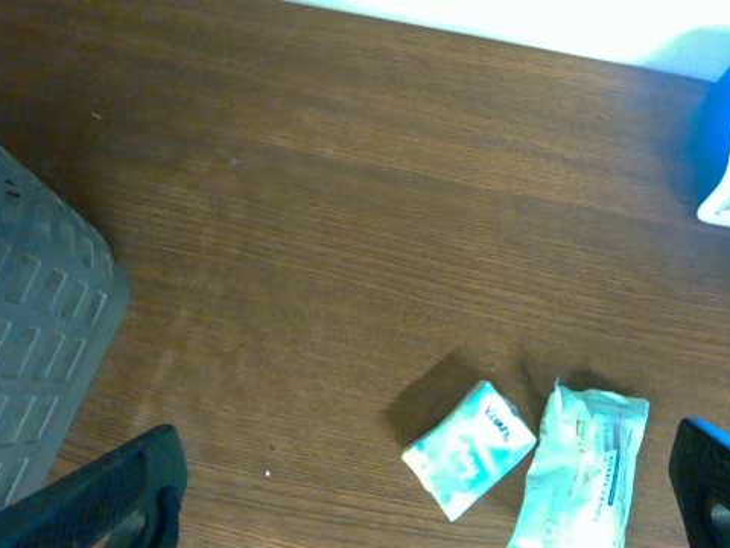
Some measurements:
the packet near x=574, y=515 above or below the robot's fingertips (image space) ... below
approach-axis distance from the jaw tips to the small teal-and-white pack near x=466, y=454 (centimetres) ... 16.2
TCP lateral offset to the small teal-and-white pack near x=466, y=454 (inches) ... right: 0.9
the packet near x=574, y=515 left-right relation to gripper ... right
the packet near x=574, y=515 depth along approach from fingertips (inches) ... 5.3
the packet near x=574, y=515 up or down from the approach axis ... down
